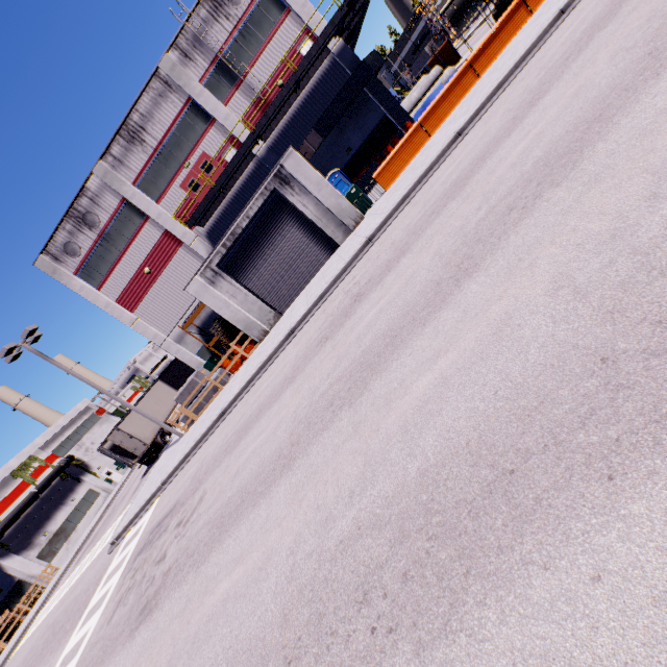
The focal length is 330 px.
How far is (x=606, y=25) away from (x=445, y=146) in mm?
5151

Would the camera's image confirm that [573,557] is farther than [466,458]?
No

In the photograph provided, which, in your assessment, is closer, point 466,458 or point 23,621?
point 466,458

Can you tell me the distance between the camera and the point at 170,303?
2578 centimetres

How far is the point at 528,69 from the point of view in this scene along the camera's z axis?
36.1 feet

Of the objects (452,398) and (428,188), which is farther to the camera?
(428,188)

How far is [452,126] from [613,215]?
1227 centimetres

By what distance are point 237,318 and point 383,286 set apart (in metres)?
11.4

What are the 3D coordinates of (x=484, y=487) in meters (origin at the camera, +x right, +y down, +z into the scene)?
(1.40, 1.43, 3.10)

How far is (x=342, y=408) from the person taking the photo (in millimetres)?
6422

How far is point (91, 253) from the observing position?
24.1 metres

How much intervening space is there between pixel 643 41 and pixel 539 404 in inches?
296

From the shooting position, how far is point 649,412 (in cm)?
244

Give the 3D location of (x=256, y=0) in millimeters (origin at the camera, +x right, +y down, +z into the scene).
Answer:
(-4701, -20437, 20469)

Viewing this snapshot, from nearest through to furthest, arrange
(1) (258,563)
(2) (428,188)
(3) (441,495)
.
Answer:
(3) (441,495) < (1) (258,563) < (2) (428,188)

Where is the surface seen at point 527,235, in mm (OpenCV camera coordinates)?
(2969, -1504, 5094)

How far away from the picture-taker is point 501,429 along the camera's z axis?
3.33m

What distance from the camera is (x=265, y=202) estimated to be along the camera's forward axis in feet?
56.0

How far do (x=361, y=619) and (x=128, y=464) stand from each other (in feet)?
91.7

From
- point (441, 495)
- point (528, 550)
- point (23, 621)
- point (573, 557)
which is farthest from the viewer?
point (23, 621)

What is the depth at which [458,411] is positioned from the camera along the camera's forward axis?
397 cm

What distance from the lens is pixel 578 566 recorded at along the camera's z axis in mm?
2221

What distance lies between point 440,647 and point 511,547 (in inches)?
36.9
